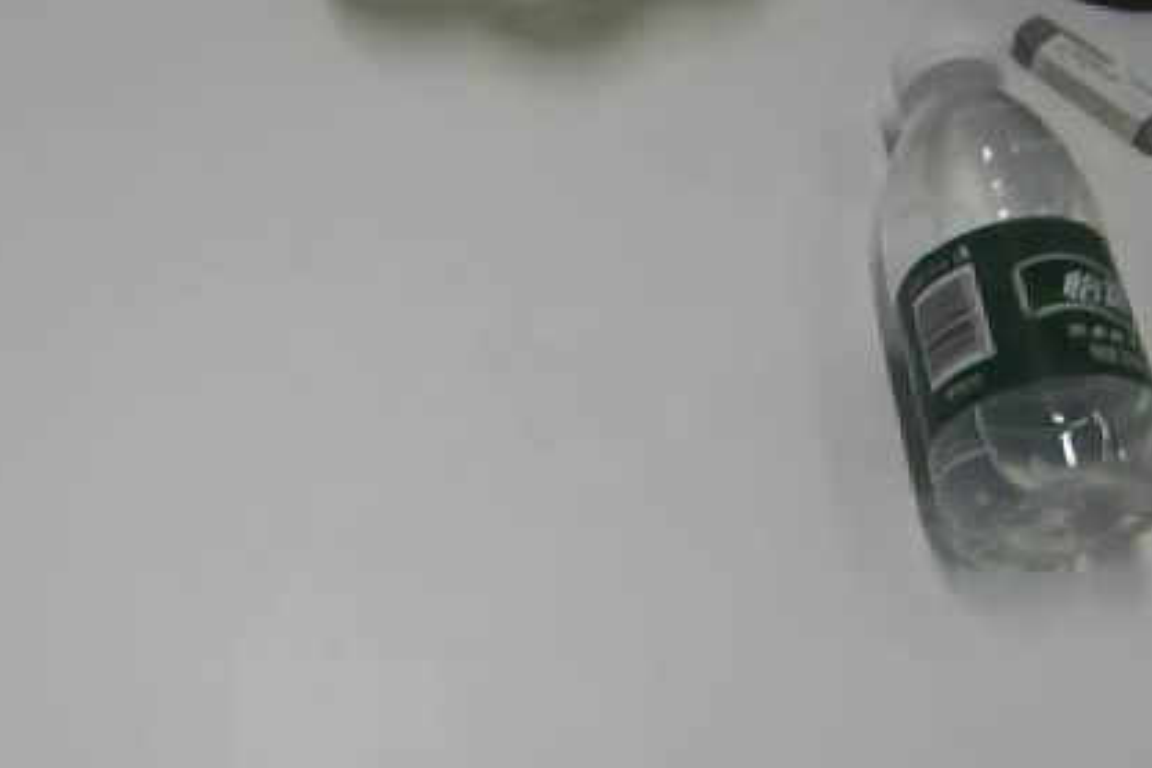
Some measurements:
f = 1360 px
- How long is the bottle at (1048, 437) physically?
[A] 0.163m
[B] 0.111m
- [A] 0.163m
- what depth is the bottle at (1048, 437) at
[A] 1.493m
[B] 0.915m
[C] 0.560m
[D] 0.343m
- [D] 0.343m
